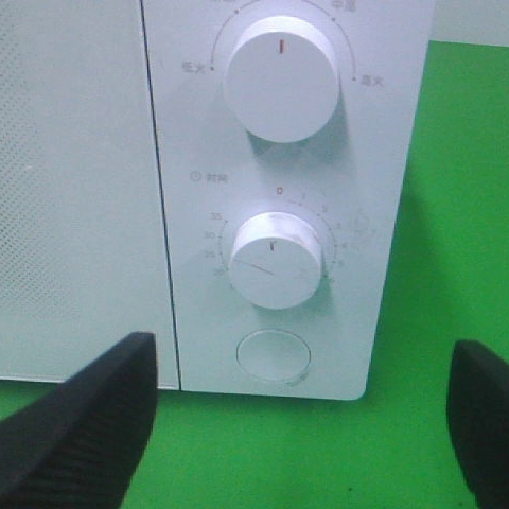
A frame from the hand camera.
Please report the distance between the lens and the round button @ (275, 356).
The round button @ (275, 356) sits about 9.9in away.
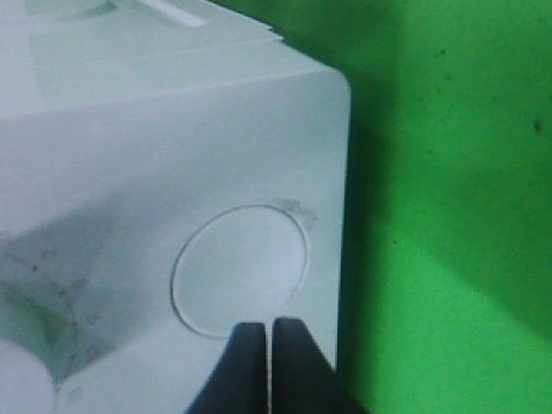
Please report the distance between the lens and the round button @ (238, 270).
The round button @ (238, 270) sits about 5.4in away.
